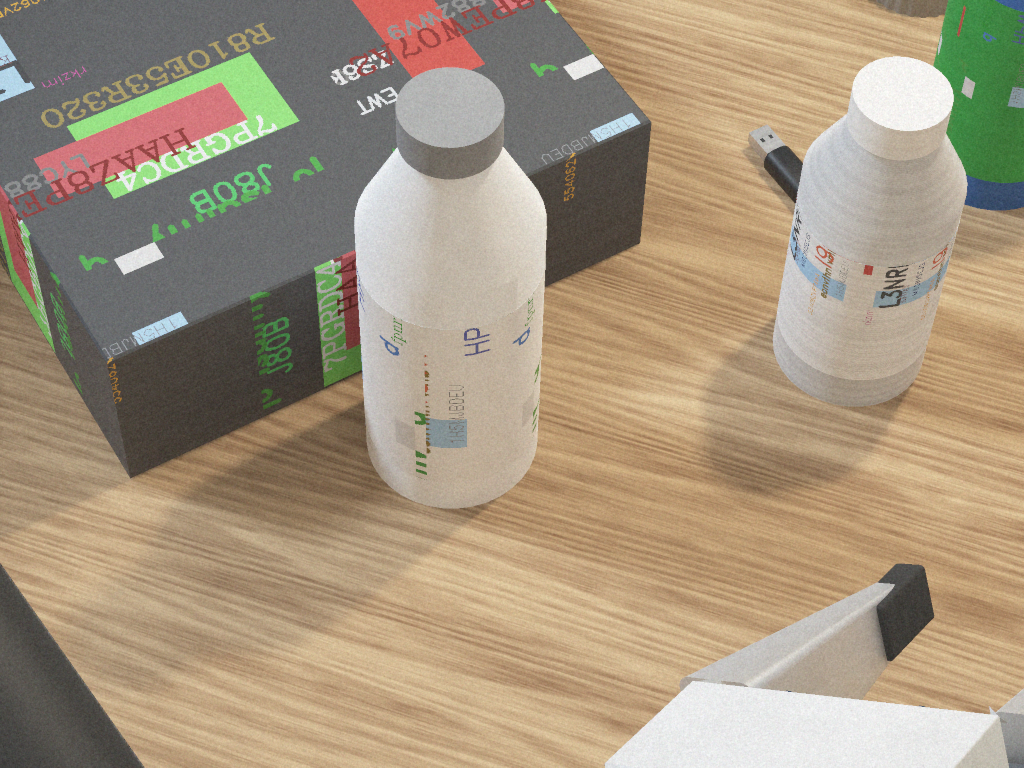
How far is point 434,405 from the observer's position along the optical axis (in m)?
0.719

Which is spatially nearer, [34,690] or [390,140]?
[34,690]

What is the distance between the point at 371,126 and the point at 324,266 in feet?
0.196

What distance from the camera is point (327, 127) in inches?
30.48

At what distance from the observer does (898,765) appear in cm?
49.2

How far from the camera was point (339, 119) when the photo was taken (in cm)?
77.6

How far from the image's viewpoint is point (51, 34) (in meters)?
0.797

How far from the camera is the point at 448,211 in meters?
0.662

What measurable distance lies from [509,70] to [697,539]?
0.552 feet

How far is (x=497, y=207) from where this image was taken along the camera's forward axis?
66.8 centimetres

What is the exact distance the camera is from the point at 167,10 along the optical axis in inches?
31.67

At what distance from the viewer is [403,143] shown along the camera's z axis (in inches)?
25.69

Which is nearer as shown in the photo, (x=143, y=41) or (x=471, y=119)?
(x=471, y=119)

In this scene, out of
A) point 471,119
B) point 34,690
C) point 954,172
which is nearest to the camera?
point 34,690

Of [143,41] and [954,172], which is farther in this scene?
[143,41]

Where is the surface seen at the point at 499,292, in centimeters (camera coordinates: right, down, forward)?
(-0.4, -2.6, 68.0)

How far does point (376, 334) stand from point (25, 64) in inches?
6.79

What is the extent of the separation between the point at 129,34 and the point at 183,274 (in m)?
0.106

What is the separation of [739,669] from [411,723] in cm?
17.9

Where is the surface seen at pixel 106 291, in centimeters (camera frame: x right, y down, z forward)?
(-12.5, -2.9, 73.3)

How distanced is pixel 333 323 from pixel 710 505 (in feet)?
0.443

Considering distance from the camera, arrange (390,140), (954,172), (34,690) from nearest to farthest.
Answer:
(34,690)
(954,172)
(390,140)

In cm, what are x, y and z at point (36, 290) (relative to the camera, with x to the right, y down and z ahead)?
(-15.5, -3.1, 77.6)
